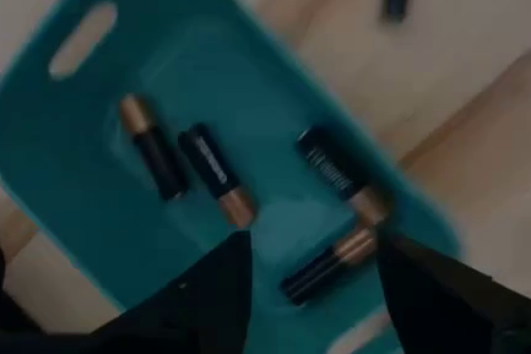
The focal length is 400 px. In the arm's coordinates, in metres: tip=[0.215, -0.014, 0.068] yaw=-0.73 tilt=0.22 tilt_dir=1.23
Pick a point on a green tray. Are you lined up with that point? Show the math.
Green tray: at (44, 164)
Going straight down, the gripper lands at: (315, 198)
Offset right in the image ~ -0.103 m
Offset up in the image ~ 0.018 m
Image right, in the arm's axes = (cos(yaw), sin(yaw)) = (cos(-0.73), sin(-0.73)) = (0.745, -0.667)
Image up, in the arm's axes = (-sin(yaw), cos(yaw)) = (0.667, 0.745)
Move = offset right * image right + offset up * image up = -0.103 * (0.745, -0.667) + 0.018 * (0.667, 0.745) = (-0.065, 0.082) m
Goal = tip + move = (0.215, -0.014) + (-0.065, 0.082) = (0.150, 0.068) m
Distance to move = sqrt((-0.065)**2 + 0.082**2) = 0.105 m
Lined up (within 0.02 m)? 0.105 >= 0.02, so no
